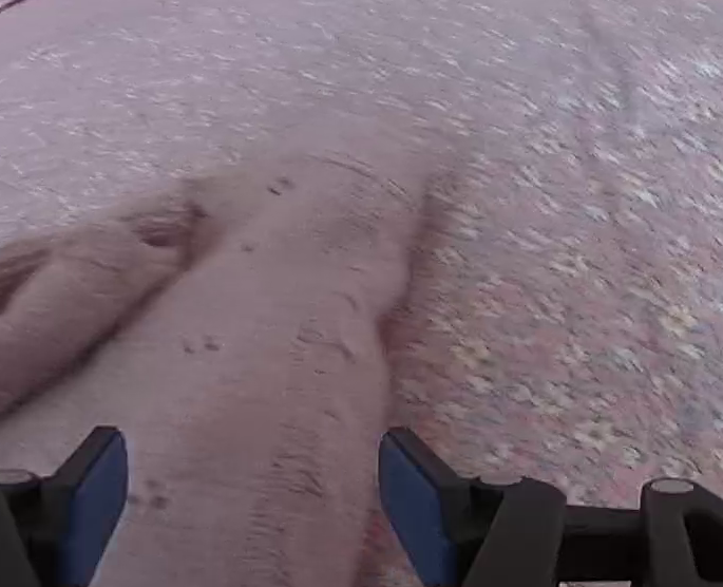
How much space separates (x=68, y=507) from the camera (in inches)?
3.67

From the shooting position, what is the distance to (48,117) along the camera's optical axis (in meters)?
0.529

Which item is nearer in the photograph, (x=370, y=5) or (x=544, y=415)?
(x=544, y=415)

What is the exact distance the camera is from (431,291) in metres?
0.279

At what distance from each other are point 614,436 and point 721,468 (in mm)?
33

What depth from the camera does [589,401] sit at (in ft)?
0.734

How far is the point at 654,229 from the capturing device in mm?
263

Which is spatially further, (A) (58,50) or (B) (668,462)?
(A) (58,50)

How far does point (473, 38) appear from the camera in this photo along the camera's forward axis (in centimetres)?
41.0

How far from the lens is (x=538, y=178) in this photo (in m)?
0.304

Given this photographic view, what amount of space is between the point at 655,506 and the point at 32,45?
728 millimetres

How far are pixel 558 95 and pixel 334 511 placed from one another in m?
0.243

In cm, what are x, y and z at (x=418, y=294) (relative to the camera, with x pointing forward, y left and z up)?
(28.1, -2.0, 0.0)

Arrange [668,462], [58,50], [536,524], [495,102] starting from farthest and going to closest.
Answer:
[58,50] → [495,102] → [668,462] → [536,524]

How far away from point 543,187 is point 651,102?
0.223ft

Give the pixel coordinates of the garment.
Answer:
(280, 343)

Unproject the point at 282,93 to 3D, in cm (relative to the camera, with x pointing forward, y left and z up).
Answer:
(43.1, 4.3, 11.3)

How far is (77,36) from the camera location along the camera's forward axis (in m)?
0.646
